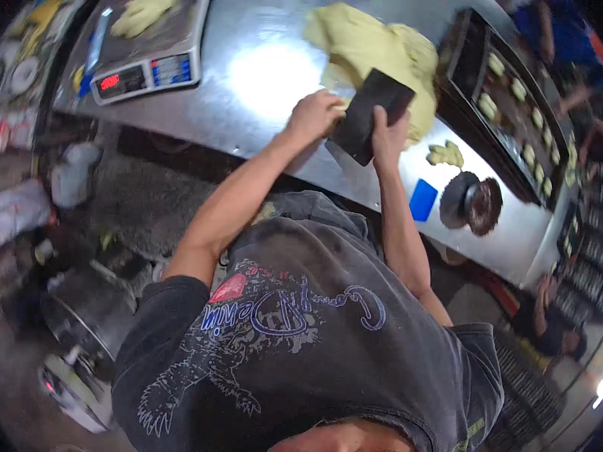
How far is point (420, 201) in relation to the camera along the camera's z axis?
63.8 cm

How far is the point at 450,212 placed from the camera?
26.00 inches

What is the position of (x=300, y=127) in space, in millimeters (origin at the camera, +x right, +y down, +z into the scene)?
(-1, -167, 369)

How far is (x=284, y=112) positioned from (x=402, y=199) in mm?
345

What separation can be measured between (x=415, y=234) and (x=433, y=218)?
0.357m

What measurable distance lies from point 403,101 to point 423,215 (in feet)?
1.292

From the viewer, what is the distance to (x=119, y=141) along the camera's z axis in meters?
1.111

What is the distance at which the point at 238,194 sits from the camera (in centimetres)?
32.7

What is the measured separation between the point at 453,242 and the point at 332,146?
0.561 metres

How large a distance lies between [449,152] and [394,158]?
1.168ft

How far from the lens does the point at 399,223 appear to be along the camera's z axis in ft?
1.298

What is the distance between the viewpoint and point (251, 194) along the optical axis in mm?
344

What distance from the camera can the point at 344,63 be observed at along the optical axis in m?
0.459

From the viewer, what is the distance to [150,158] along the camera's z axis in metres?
1.195

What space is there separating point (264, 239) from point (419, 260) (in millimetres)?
268

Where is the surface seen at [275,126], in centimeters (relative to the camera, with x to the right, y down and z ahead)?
(-6.5, -24.6, 53.5)

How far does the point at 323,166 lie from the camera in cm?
58.1

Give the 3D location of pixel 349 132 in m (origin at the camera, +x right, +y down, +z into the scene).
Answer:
(0.104, -0.202, 0.463)
